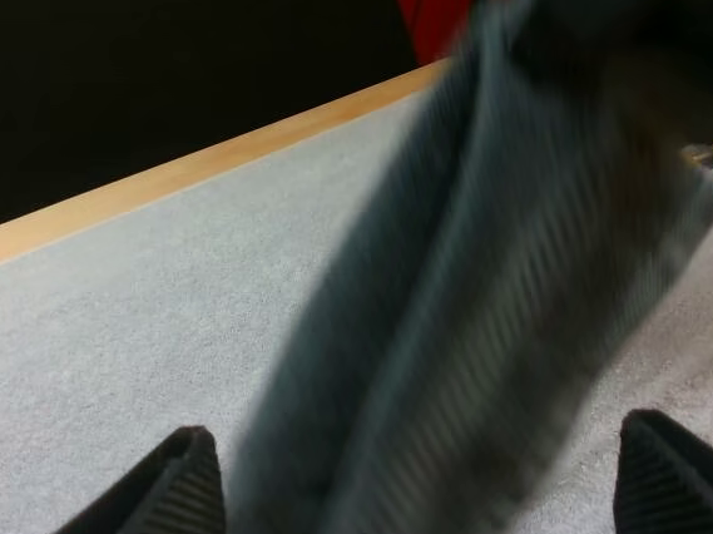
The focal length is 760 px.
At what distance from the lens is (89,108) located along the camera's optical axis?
87.2 centimetres

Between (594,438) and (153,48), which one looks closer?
(594,438)

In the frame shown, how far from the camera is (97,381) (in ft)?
1.75

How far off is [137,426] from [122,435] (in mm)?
10

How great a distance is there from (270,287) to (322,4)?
56.4 cm

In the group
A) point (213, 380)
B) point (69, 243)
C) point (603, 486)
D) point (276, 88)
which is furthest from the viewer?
point (276, 88)

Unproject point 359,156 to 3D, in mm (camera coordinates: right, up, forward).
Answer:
(3, 110, 759)

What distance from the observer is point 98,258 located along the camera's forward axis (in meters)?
0.64

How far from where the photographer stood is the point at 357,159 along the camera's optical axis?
0.75 meters

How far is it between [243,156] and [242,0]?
0.29m

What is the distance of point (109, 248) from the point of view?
0.65m

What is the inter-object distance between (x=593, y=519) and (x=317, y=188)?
0.40 m

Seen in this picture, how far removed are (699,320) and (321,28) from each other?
2.218ft

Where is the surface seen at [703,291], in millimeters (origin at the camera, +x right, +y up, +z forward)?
(268, -19, 582)

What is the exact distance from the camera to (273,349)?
550 millimetres

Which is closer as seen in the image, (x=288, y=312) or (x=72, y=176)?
(x=288, y=312)

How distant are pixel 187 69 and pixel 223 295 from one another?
432 millimetres

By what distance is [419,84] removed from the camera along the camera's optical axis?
2.881ft

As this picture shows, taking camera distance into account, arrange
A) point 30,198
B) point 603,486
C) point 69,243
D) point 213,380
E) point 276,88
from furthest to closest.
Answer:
point 276,88, point 30,198, point 69,243, point 213,380, point 603,486

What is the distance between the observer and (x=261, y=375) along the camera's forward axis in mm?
531

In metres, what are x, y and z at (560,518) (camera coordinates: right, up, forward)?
(0.117, -0.144, 0.432)

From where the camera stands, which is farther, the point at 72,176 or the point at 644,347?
the point at 72,176

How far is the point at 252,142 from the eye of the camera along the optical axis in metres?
0.79
